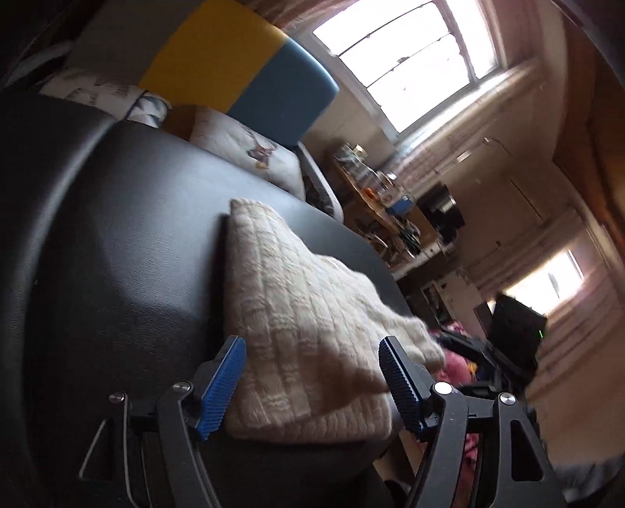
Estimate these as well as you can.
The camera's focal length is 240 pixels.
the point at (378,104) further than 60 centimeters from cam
Yes.
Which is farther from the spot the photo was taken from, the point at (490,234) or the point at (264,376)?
point at (490,234)
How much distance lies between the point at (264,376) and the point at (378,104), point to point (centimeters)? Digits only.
169
